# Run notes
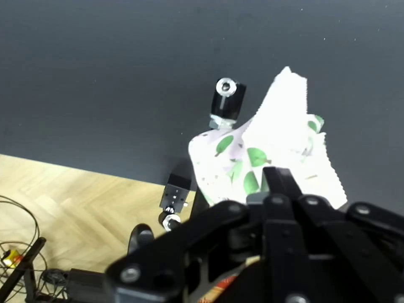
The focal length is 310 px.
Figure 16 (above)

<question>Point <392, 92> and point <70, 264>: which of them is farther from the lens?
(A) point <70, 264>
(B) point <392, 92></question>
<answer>A</answer>
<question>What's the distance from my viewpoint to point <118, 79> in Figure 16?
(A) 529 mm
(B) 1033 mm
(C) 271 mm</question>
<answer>A</answer>
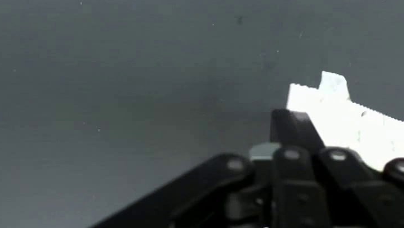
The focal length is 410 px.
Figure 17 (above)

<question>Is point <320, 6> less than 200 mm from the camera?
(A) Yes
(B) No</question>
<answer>B</answer>
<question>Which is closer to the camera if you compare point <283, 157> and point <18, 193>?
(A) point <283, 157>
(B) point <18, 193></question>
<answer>A</answer>
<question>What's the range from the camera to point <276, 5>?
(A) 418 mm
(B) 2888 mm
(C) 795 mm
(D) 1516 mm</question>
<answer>A</answer>
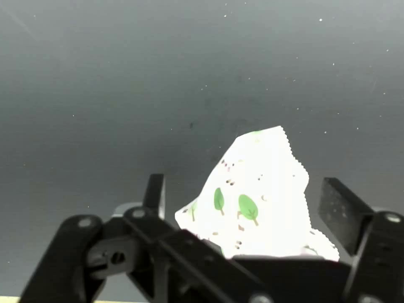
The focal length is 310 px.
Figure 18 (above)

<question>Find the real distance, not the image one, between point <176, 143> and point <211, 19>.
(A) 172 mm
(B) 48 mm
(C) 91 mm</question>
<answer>A</answer>
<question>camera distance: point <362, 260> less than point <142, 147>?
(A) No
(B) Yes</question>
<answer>B</answer>
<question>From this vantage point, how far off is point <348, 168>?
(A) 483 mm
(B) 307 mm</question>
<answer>A</answer>
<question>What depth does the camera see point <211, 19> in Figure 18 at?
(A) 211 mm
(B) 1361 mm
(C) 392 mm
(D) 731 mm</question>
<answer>C</answer>
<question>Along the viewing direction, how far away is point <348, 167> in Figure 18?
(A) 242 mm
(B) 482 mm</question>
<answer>B</answer>
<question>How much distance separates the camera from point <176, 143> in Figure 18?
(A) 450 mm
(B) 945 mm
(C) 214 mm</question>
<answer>A</answer>
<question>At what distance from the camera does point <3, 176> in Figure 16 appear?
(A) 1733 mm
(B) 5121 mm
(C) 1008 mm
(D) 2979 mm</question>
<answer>A</answer>
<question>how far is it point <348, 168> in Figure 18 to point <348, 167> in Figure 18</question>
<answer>2 mm</answer>
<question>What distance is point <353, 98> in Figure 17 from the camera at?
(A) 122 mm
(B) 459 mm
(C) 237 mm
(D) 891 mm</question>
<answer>B</answer>
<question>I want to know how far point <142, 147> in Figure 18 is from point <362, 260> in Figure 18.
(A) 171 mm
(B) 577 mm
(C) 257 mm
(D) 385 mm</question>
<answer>D</answer>
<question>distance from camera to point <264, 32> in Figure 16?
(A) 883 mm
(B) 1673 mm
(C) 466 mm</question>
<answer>C</answer>
